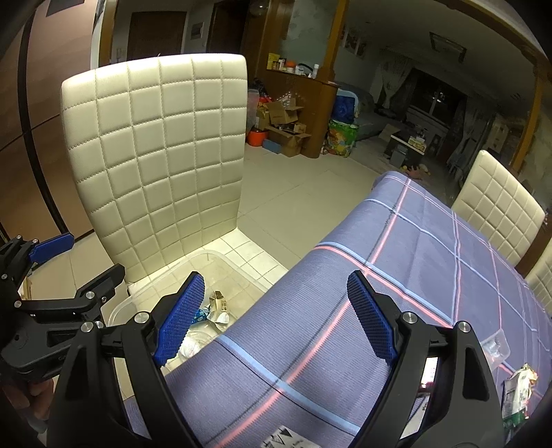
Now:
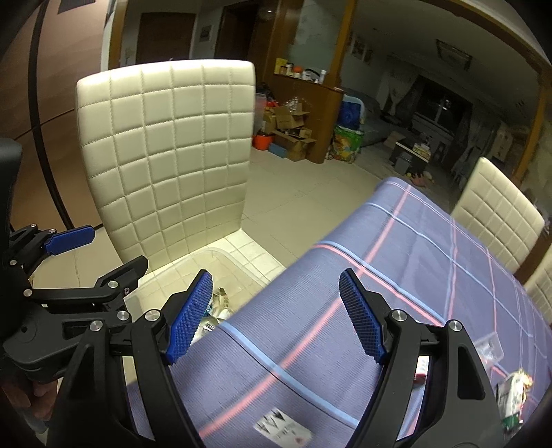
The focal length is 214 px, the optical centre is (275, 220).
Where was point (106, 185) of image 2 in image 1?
[94, 189]
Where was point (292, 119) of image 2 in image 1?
[286, 114]
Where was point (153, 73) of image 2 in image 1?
[140, 70]
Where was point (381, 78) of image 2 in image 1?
[374, 72]
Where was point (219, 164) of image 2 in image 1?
[212, 162]
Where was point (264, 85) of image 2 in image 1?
[257, 81]
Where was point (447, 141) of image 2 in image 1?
[443, 133]
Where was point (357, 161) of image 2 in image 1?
[352, 155]
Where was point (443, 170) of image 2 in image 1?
[439, 162]
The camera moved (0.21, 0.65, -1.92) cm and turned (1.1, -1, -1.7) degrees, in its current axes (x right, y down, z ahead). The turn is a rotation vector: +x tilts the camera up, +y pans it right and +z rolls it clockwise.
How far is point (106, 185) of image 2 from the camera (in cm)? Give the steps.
Match in image 1: (94, 189)
Lens distortion: too large to triangulate
Estimated depth ~ 29.0 cm
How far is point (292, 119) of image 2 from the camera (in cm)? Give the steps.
Match in image 1: (286, 114)
Lens distortion: too large to triangulate
Estimated depth ~ 196.7 cm
